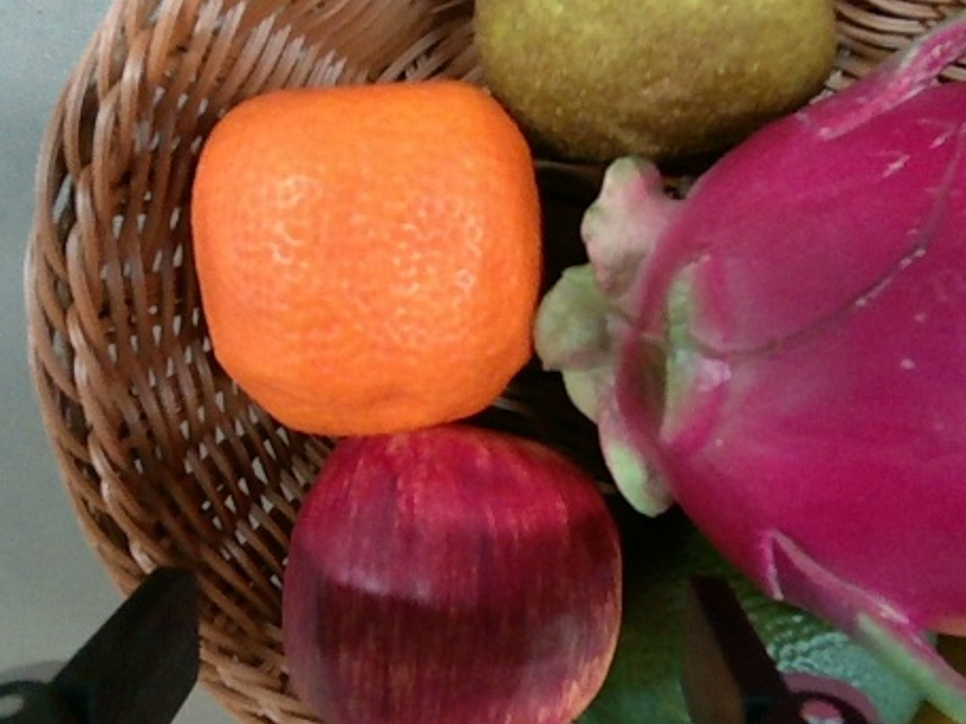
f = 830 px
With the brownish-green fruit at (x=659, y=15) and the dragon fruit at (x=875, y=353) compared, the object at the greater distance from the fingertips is the brownish-green fruit.
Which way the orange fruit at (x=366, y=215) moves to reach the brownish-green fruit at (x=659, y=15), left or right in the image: right.
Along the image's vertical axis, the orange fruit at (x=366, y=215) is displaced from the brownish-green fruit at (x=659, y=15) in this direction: down.
